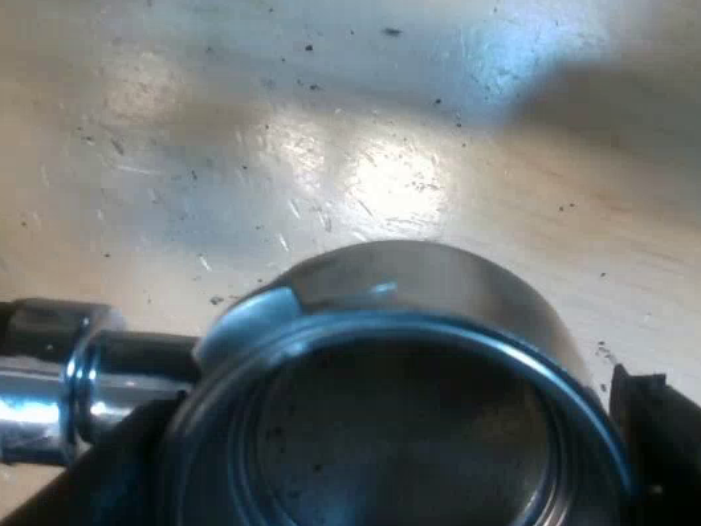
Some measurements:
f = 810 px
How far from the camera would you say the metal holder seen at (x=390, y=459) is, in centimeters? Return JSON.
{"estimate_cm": 13.1}
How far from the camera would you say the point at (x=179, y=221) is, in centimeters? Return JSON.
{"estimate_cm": 26.2}
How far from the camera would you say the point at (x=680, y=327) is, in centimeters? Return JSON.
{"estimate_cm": 21.7}
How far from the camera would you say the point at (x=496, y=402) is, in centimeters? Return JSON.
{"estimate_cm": 12.8}
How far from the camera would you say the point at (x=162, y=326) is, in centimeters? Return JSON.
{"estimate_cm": 27.9}
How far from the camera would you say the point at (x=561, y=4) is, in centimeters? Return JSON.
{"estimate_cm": 20.1}
